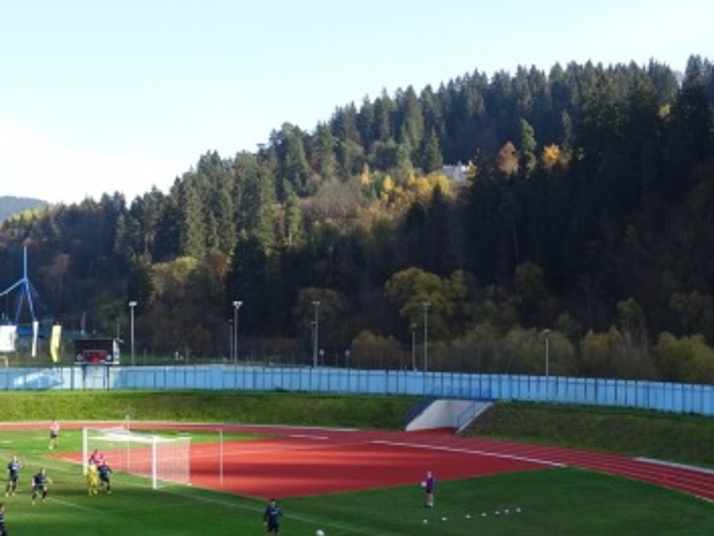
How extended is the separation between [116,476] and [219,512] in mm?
10321

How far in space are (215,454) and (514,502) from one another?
2110 cm

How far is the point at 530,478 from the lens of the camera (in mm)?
53286

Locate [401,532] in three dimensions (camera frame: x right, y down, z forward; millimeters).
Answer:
(1482, 8852, 39693)

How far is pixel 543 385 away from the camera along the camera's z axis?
77323mm

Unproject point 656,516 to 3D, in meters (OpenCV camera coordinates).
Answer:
(10.95, 9.11, 42.97)

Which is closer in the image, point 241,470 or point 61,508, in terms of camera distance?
point 61,508

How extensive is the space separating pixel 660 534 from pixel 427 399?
40327 millimetres

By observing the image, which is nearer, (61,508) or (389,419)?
(61,508)

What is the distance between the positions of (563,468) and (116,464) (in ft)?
68.6

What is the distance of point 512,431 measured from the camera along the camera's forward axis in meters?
71.0

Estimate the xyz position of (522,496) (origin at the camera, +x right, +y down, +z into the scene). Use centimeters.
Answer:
(674, 931, 4813)

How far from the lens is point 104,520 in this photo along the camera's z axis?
4151cm

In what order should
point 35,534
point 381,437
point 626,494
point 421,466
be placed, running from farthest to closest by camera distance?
point 381,437 > point 421,466 > point 626,494 > point 35,534

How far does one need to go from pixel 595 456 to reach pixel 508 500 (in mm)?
15807

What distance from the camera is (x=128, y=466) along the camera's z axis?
180 ft

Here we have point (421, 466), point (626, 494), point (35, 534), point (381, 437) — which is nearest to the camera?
point (35, 534)

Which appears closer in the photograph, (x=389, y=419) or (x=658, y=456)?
(x=658, y=456)

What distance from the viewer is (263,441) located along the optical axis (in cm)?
6925

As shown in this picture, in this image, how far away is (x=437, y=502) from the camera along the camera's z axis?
152 feet

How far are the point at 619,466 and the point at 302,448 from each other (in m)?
18.0

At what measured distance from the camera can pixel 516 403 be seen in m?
75.2

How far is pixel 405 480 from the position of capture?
173 feet
